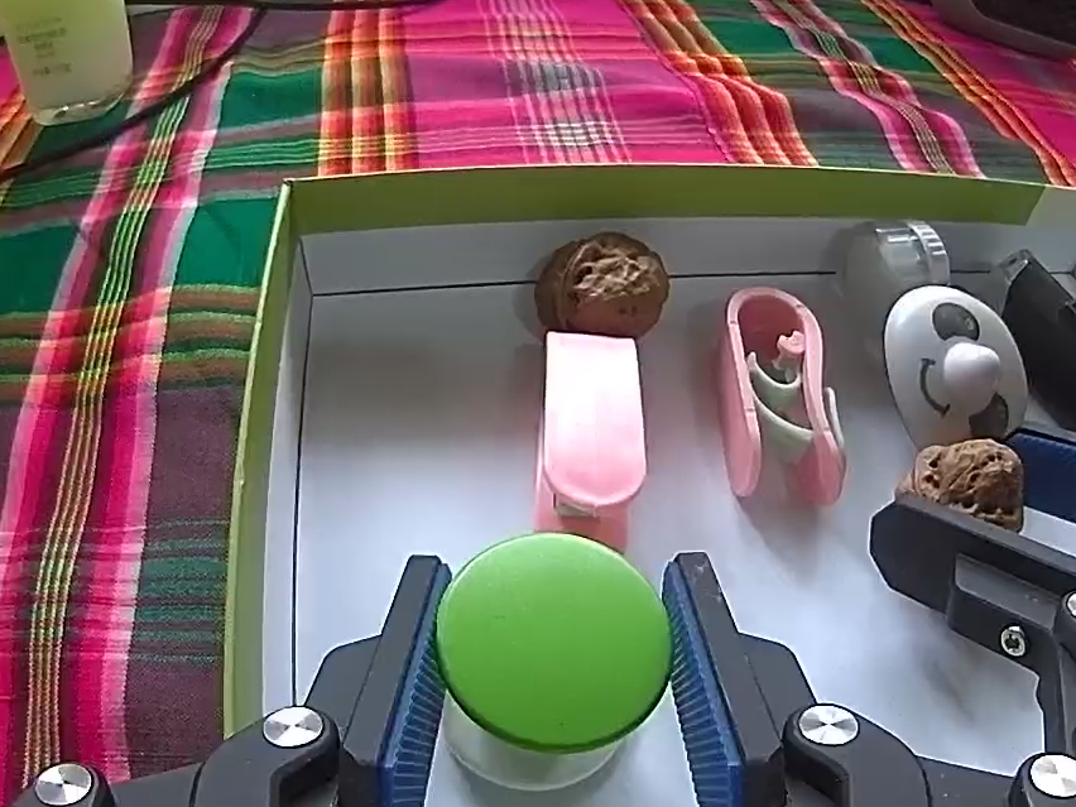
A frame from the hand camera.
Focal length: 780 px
Prompt: Would a ruler show the green lid located at (552, 635) as wider than 1.6 in? True or false?
Response: False.

Prompt: So how far away from us is the green lid located at (552, 635) in this picture, in inches?
Response: 4 in.

